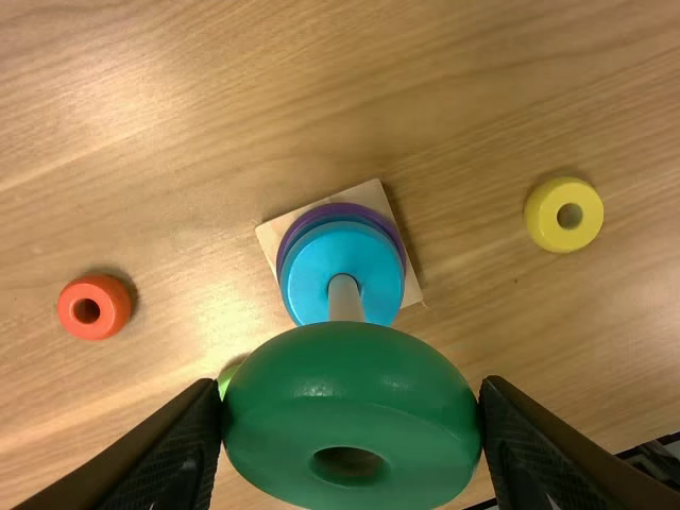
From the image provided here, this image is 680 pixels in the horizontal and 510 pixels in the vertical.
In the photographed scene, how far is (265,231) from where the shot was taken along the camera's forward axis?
0.851 feet

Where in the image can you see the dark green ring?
(351,400)

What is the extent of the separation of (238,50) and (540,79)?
19.4 cm

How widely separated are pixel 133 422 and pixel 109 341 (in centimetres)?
6.3

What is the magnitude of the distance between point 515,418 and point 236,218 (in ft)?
0.77

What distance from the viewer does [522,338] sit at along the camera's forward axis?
11.70 inches

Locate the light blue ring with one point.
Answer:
[318, 267]

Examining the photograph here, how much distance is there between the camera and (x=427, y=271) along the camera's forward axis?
287mm

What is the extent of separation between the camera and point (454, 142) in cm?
27.3

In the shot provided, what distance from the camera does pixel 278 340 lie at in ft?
0.29

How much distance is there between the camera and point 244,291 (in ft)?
0.94

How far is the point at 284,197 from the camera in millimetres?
275

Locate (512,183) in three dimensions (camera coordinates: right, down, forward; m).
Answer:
(0.114, -0.047, 0.279)

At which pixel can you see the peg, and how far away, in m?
[344, 299], 0.170 m

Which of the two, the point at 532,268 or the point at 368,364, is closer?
the point at 368,364

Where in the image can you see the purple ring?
(346, 208)

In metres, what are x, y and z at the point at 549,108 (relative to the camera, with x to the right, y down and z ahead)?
(0.136, -0.095, 0.271)

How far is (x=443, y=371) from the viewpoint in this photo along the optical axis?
84mm

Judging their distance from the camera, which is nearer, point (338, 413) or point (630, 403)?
point (338, 413)

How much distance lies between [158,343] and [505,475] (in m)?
0.27

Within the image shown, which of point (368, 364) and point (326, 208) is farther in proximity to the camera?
point (326, 208)
